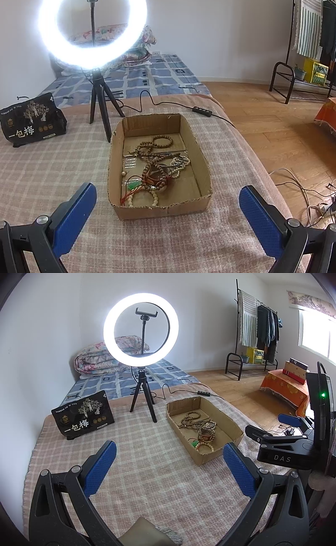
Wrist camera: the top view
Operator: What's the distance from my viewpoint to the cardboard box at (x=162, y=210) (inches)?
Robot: 9.9 inches
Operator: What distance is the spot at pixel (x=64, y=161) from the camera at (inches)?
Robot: 15.6 inches
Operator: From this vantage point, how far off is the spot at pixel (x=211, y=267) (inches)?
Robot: 8.2 inches
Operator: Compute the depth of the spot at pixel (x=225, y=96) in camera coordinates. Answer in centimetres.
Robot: 151.2 centimetres
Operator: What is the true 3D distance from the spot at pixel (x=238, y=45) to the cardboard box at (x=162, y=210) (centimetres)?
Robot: 190.1 centimetres
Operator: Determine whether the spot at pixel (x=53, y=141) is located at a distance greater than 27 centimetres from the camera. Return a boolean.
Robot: true
